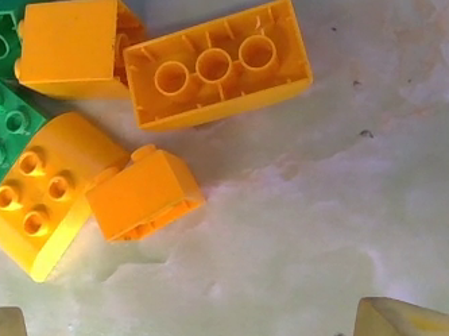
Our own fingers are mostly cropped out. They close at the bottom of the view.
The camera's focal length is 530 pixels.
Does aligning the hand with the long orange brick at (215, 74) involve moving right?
Yes.
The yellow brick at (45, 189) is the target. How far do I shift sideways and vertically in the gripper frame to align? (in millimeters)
Left: 54 mm, then down: 36 mm.
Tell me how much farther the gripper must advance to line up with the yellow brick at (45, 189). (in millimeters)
Around 103 mm.
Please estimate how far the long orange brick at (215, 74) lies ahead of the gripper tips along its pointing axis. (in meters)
Around 0.12 m.
